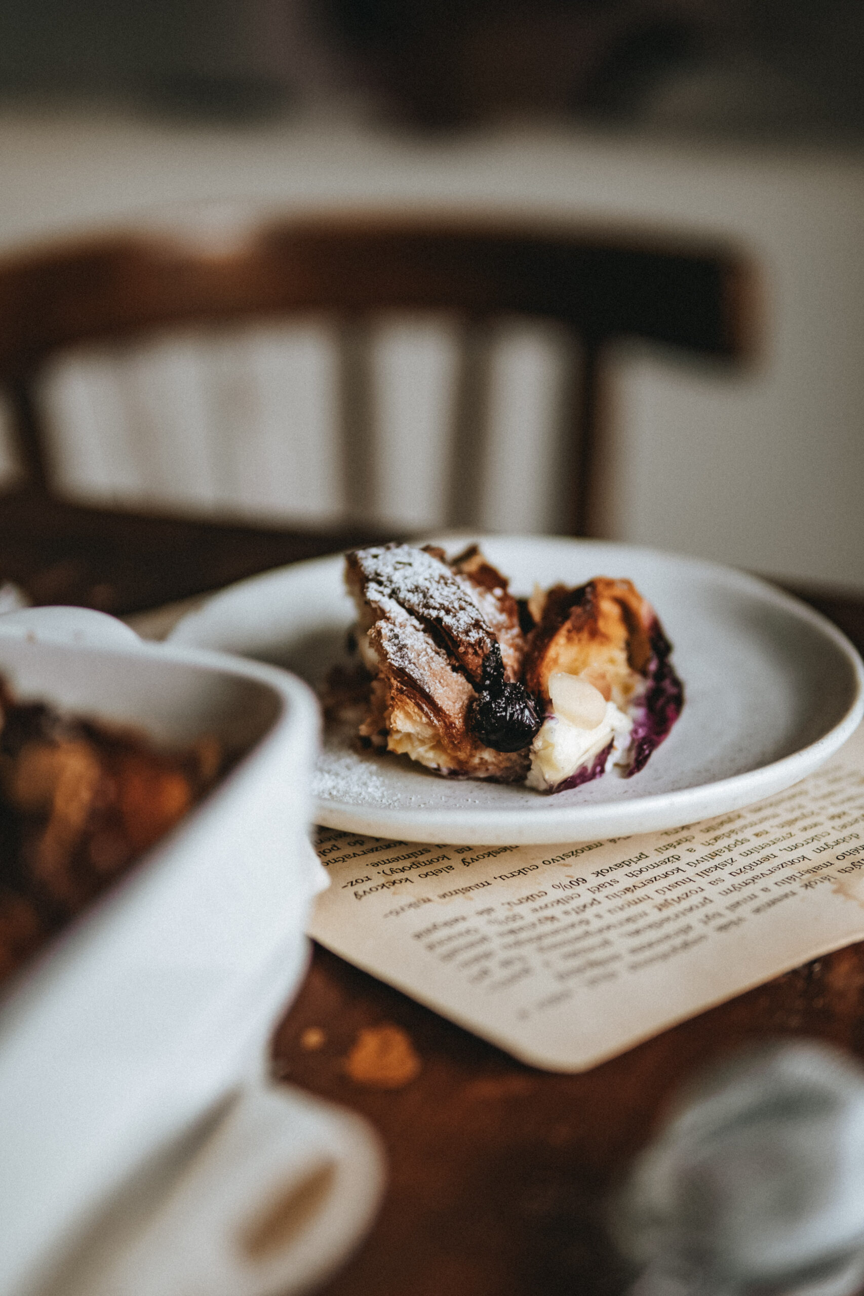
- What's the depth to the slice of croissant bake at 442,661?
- The slice of croissant bake at 442,661 sits 0.394 m from the camera.
